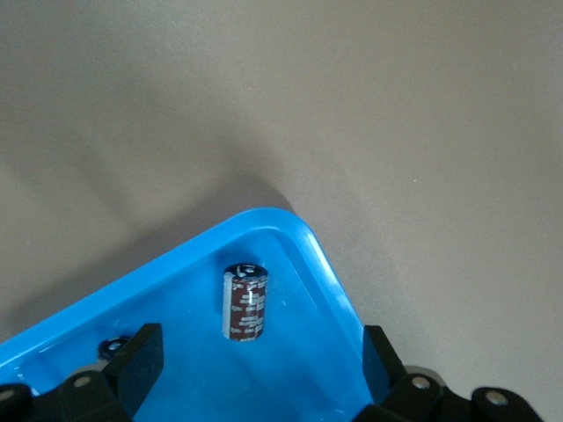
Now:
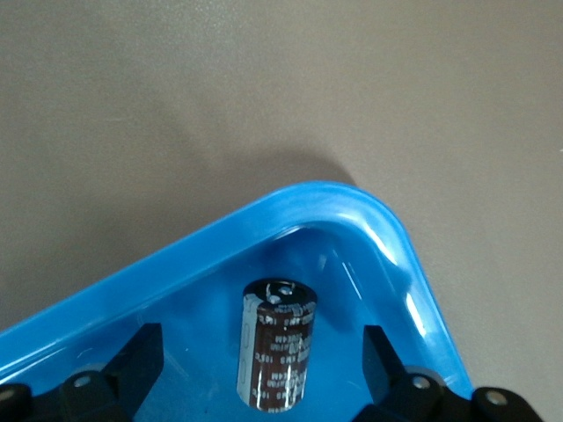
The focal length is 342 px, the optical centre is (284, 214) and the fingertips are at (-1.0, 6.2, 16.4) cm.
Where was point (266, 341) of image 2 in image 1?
[237, 298]
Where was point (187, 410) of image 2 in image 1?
[191, 351]
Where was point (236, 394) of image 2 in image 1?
[221, 333]
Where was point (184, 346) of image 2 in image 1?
[185, 309]
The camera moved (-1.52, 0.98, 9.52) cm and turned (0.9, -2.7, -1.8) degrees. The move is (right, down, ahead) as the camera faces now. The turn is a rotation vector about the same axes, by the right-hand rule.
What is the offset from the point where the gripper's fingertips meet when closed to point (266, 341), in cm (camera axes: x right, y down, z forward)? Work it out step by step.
Same point in image 1: (237, 298)
Lens distortion: small
Without the rotation = (237, 298) rotated by (-0.9, 2.7, 1.8) degrees = (250, 302)
Parallax in y = 302 - 341 = -39 px
Pixels from centre = 302 - 214 = 88 px
Depth = (focal length × move down - pixels from centre × move ahead) / parallax = (342 × 0.98 - 88 × 9.52) / (-39) = (335.16 - 837.76) / (-39) = -502.6 / (-39) = 12.9 cm
Right of the camera = (x - centre x) × depth / focal length = (266 - 284) × 12.9 / 342 = -0.7 cm
Down from the camera = (y - centre y) × depth / focal length = (341 - 214) × 12.9 / 342 = 4.8 cm
Offset = (right, down, depth) - fingertips = (-0.7, 4.8, 12.9) - (-1.0, 6.2, 16.4) = (0.3, -1.4, -3.5) cm
Between the fingers? maybe
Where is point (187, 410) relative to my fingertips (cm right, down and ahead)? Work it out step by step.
Same point in image 1: (191, 351)
Lens distortion: small
Without the rotation = (191, 351) rotated by (-0.9, 2.7, 1.8) degrees = (203, 353)
Parallax in y = 353 - 410 = -57 px
Pixels from centre = 353 - 214 = 139 px
Depth = (focal length × move down - pixels from centre × move ahead) / parallax = (342 × 0.98 - 139 × 9.52) / (-57) = (335.16 - 1323.28) / (-57) = -988.12 / (-57) = 17.3 cm
Right of the camera = (x - centre x) × depth / focal length = (187 - 284) × 17.3 / 342 = -4.9 cm
Down from the camera = (y - centre y) × depth / focal length = (410 - 214) × 17.3 / 342 = 9.9 cm
Offset = (right, down, depth) - fingertips = (-4.9, 9.9, 17.3) - (-1.0, 6.2, 16.4) = (-3.9, 3.7, 0.9) cm
Between the fingers? no
